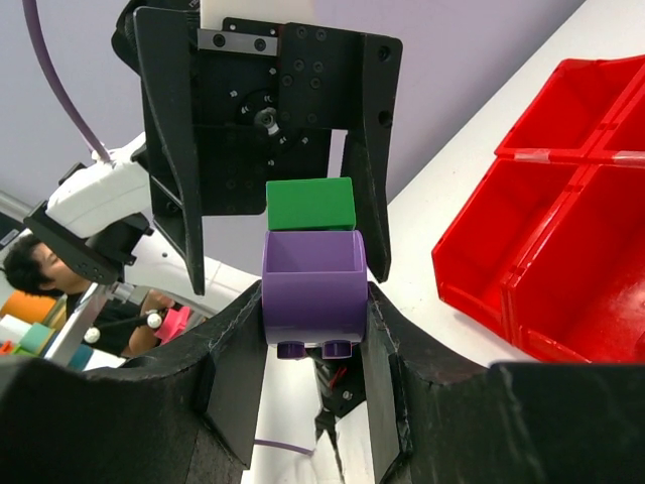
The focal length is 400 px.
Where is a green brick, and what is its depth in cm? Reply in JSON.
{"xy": [318, 204], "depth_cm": 14.5}
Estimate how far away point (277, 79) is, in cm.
19.4
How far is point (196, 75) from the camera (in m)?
0.18
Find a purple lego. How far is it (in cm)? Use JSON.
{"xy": [314, 271], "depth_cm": 13.4}
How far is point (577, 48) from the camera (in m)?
0.57
